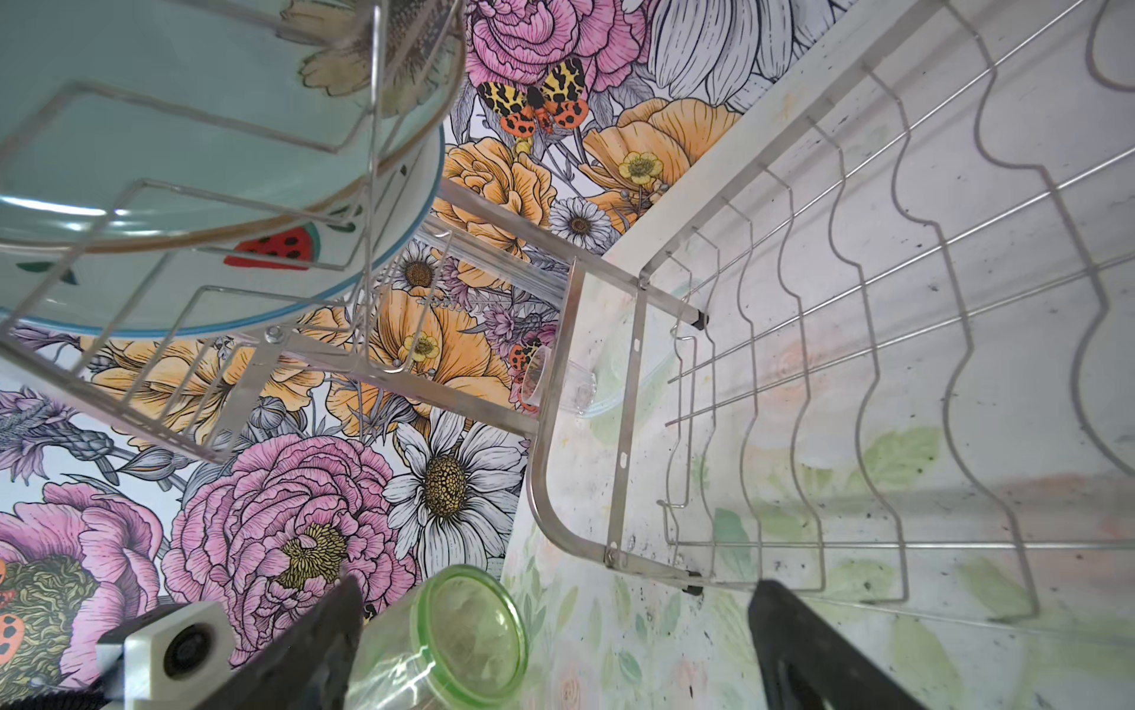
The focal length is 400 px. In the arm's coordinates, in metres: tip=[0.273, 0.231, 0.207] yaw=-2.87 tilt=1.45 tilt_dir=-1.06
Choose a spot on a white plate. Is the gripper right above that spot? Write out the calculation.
White plate: pixel (104, 289)
Going straight down, the gripper lands at: (993, 696)
Offset right in the image: about -0.049 m
Offset up in the image: about 0.089 m
Image right, in the arm's axes = (cos(yaw), sin(yaw)) = (cos(-2.87), sin(-2.87)) = (-0.963, -0.268)
Image up, in the arm's axes = (-sin(yaw), cos(yaw)) = (0.268, -0.963)
Move = offset right * image right + offset up * image up = -0.049 * (-0.963, -0.268) + 0.089 * (0.268, -0.963) = (0.071, -0.073) m
New position = tip + move = (0.273, 0.231) + (0.071, -0.073) = (0.344, 0.158) m
Distance to move = sqrt(0.071^2 + (-0.073)^2) = 0.102 m
Lined up (within 0.02 m)? 0.102 >= 0.02, so no
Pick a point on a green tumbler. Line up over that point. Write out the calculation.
Green tumbler: pixel (435, 664)
Going straight down, the gripper lands at: (993, 696)
Offset right in the image: about -0.111 m
Offset up in the image: about 0.014 m
Image right, in the arm's axes = (cos(yaw), sin(yaw)) = (cos(-2.87), sin(-2.87)) = (-0.963, -0.268)
Image up, in the arm's axes = (-sin(yaw), cos(yaw)) = (0.268, -0.963)
Move = offset right * image right + offset up * image up = -0.111 * (-0.963, -0.268) + 0.014 * (0.268, -0.963) = (0.111, 0.016) m
New position = tip + move = (0.273, 0.231) + (0.111, 0.016) = (0.384, 0.247) m
Distance to move = sqrt(0.111^2 + 0.016^2) = 0.112 m
Lined up before moving (within 0.02 m)? 0.112 >= 0.02, so no
